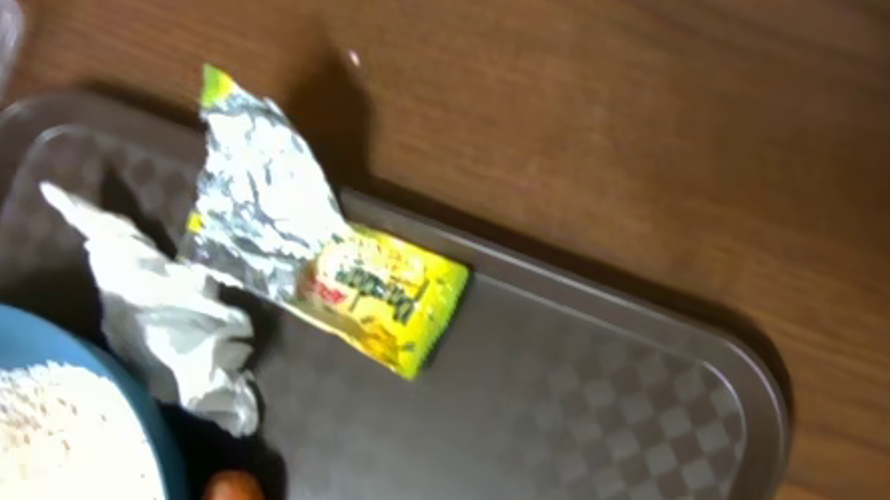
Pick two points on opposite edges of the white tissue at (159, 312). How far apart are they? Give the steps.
Actual size ≈ 14.7 cm
Edges: (40, 188), (258, 416)
Size in the image = √((258 - 40)² + (416 - 188)²) = 315 px
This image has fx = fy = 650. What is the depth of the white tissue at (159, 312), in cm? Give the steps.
Depth = focal length × actual size / size in the image = 650 × 14.7 / 315 = 30.3 cm
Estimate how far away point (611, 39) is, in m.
0.30
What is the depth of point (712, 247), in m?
0.29
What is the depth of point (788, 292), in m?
0.29
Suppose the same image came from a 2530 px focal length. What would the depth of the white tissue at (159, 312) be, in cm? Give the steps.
Depth = focal length × actual size / size in the image = 2530 × 14.7 / 315 = 118.1 cm
